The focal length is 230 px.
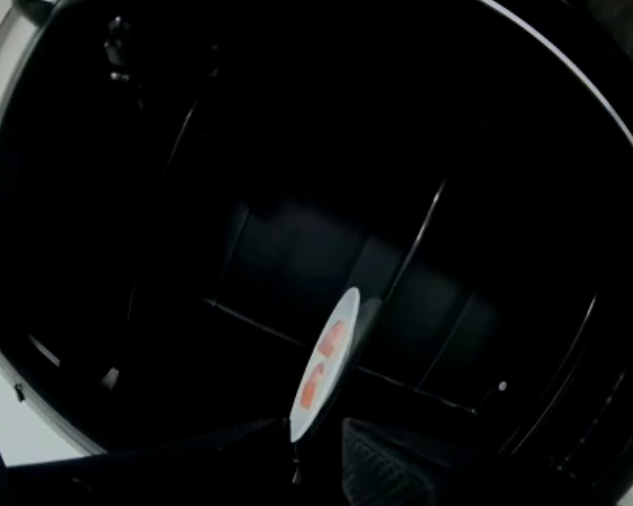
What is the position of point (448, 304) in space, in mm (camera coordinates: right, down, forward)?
(259, 92, 417)

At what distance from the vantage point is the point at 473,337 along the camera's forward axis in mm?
422

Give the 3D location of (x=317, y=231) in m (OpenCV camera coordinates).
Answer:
(0.001, -0.038, 0.413)

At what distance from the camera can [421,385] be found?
0.428 m

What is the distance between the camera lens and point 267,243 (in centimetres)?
41.7

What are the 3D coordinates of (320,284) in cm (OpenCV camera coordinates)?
(0.7, 5.6, 41.7)

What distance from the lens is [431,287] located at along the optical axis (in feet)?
1.365

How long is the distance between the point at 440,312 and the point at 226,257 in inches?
16.63

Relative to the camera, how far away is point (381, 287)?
41.5 centimetres

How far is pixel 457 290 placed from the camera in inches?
16.33

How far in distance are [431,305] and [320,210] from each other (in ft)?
0.897

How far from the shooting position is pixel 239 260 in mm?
419

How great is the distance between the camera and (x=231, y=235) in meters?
0.418

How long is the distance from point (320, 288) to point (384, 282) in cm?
11.7

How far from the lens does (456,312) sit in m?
0.419
